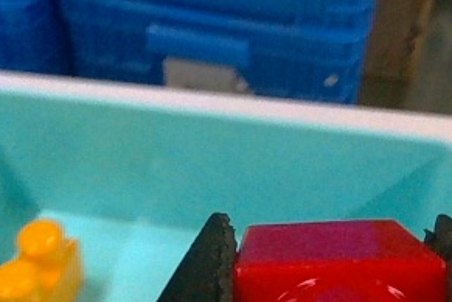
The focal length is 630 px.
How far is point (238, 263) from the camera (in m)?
0.088
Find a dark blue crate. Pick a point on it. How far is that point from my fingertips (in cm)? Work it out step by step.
Where the fingertips would meet: at (317, 254), depth ≈ 10.1 cm
Dark blue crate: at (125, 39), depth ≈ 64.3 cm
Ahead = object depth - fingertip depth = 64.3 - 10.1 = 54.2 cm
Right of the fingertips ≈ -15.0 cm
Down from the fingertips ≈ -9.8 cm
Total distance = √(ahead² + right² + down²) = √(54.2² + (-15.0)² + (-9.8)²) = 57.1 cm
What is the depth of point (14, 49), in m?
0.631
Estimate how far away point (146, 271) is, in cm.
40.1
